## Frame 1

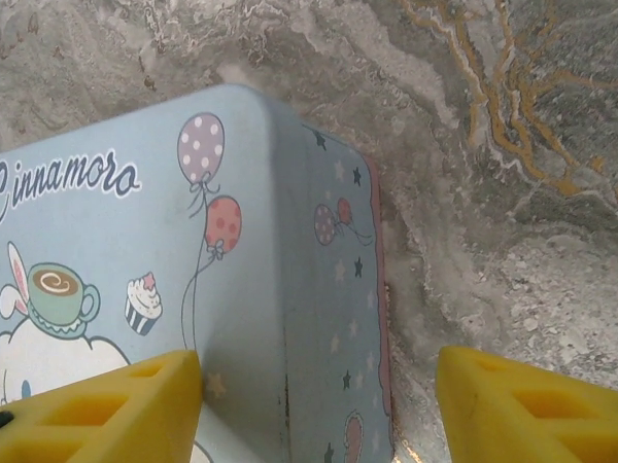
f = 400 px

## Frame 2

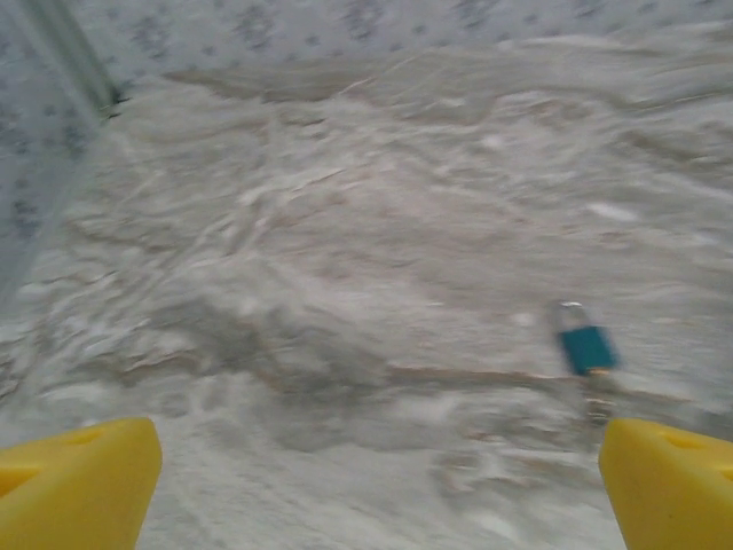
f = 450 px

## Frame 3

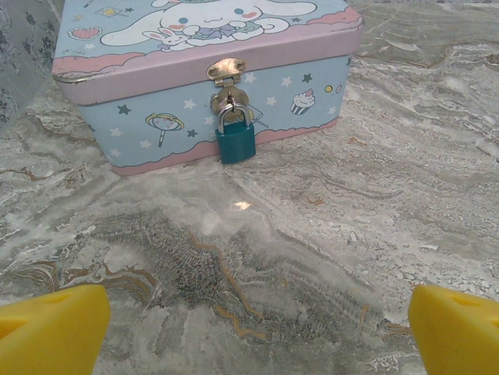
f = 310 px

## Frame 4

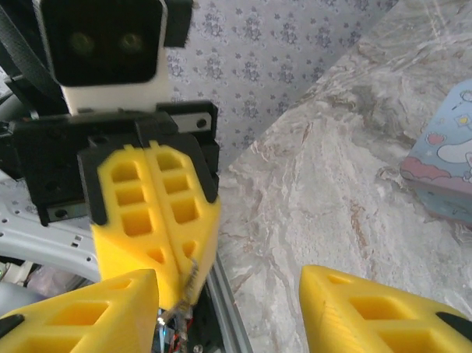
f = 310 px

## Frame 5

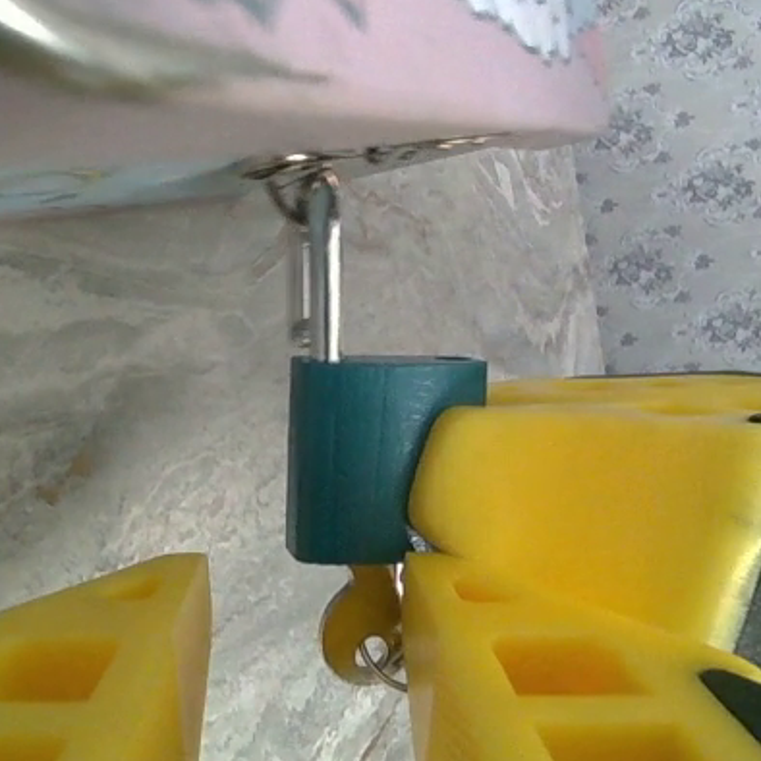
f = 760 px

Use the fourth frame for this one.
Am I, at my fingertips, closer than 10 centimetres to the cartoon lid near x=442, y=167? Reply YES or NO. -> NO
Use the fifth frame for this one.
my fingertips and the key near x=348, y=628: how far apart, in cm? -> approx 1.2 centimetres
